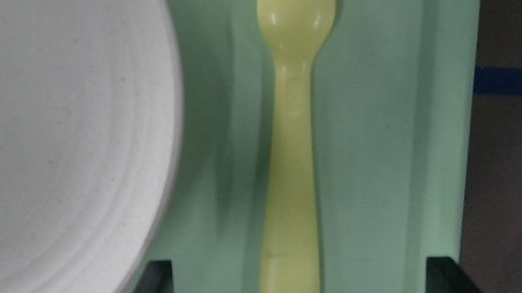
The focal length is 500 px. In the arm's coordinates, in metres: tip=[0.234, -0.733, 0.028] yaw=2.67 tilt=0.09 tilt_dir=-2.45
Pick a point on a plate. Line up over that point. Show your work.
Plate: pixel (48, 74)
Where the gripper would land: (293, 262)
Error right in the picture ≈ -0.081 m
Error up in the picture ≈ 0.067 m
Picture right, in the arm's axes = (cos(yaw), sin(yaw)) = (cos(2.67), sin(2.67)) = (-0.891, 0.454)
Picture up, in the arm's axes = (-sin(yaw), cos(yaw)) = (-0.454, -0.891)
Move = error right · picture right + error up · picture up = -0.081 · (-0.891, 0.454) + 0.067 · (-0.454, -0.891) = (0.042, -0.096) m
Target = tip + move = (0.234, -0.733) + (0.042, -0.096) = (0.276, -0.829) m
Length of the move = √(0.042² + (-0.096)²) = 0.105 m
Lined up before the move (within 0.02 m)? 0.105 ≥ 0.02, so no
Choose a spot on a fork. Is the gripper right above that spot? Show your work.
Fork: pixel (296, 0)
Where the gripper would land: (293, 262)
Error right in the picture ≈ 0.002 m
Error up in the picture ≈ 0.091 m
Picture right, in the arm's axes = (cos(yaw), sin(yaw)) = (cos(2.67), sin(2.67)) = (-0.891, 0.454)
Picture up, in the arm's axes = (-sin(yaw), cos(yaw)) = (-0.454, -0.891)
Move = error right · picture right + error up · picture up = 0.002 · (-0.891, 0.454) + 0.091 · (-0.454, -0.891) = (-0.043, -0.080) m
Target = tip + move = (0.234, -0.733) + (-0.043, -0.080) = (0.191, -0.813) m
Length of the move = √((-0.043)² + (-0.080)²) = 0.091 m
Lined up (within 0.02 m)? 0.091 ≥ 0.02, so no
